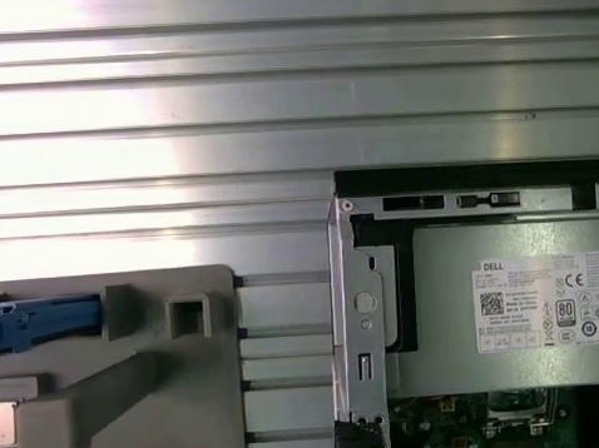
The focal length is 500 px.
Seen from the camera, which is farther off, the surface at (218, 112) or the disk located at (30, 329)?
Of the pair the surface at (218, 112) and the disk located at (30, 329), the one farther out is the surface at (218, 112).

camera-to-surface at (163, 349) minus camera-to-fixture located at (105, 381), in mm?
With the fixture located at (105, 381) set to zero depth, the surface at (163, 349) sits at 85 mm.

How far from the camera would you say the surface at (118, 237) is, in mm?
The surface at (118, 237) is at a depth of 388 mm.

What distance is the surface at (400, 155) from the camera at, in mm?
The picture puts the surface at (400, 155) at a depth of 384 mm.

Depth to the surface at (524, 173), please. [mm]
The camera is separated from the surface at (524, 173) by 211 mm.

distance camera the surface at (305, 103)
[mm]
In this image, the depth of the surface at (305, 103) is roughly 390 mm.

